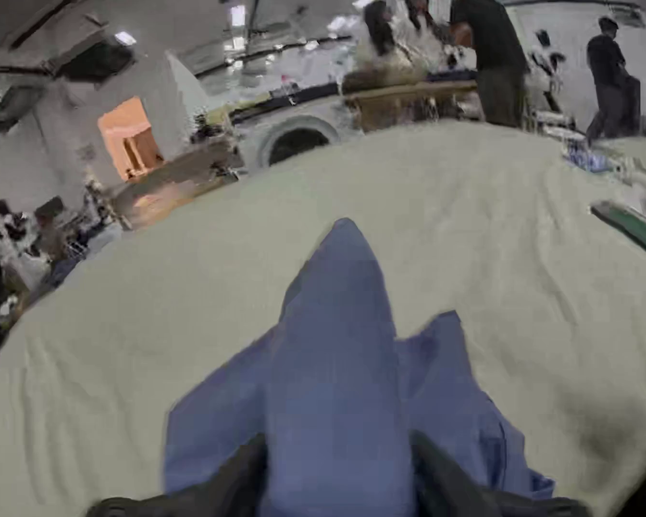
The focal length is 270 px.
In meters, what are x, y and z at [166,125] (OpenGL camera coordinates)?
(-3.278, 2.877, -4.794)

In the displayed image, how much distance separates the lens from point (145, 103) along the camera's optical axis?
440.5 cm

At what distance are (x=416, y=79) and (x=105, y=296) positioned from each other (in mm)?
1633

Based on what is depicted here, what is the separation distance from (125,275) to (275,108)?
3.519ft

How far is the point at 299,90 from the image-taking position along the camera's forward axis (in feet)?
3.950

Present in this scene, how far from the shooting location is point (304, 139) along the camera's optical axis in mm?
1356

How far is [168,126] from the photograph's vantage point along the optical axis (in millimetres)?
4825

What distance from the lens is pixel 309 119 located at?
4.244 feet

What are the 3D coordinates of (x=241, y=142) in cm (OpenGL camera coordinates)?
(-39.7, 57.7, -124.2)

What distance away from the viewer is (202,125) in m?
2.320

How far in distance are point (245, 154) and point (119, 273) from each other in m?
0.955

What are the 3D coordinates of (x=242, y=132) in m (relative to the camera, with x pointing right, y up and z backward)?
(-0.387, 0.616, -1.221)

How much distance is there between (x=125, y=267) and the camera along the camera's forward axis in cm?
52.3

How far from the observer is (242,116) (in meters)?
1.183

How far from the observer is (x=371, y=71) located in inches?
56.88
